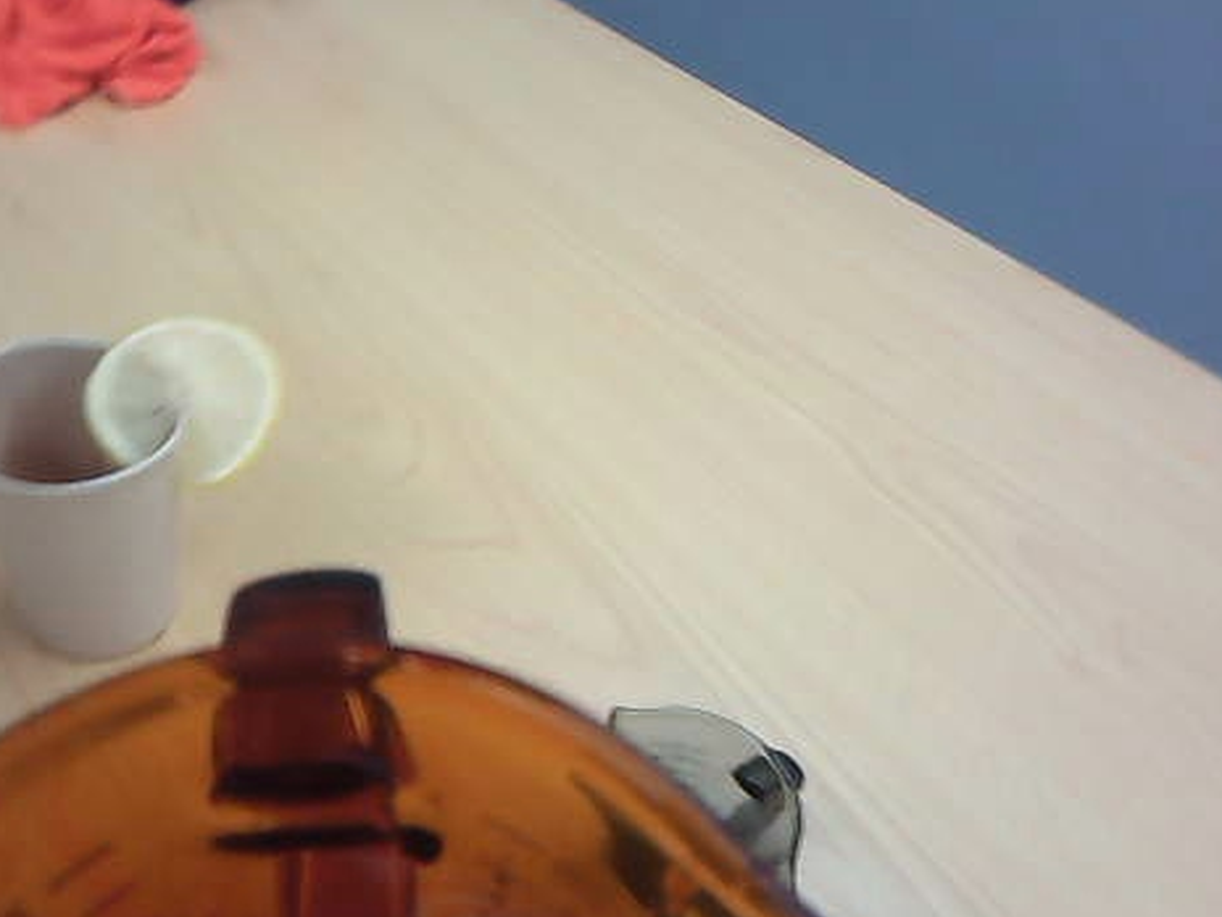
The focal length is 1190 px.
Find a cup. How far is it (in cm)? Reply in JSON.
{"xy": [82, 528], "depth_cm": 35.7}
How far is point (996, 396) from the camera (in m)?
0.57
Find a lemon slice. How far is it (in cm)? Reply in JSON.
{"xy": [204, 372], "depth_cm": 37.7}
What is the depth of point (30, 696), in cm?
39.9
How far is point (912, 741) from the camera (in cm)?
41.6
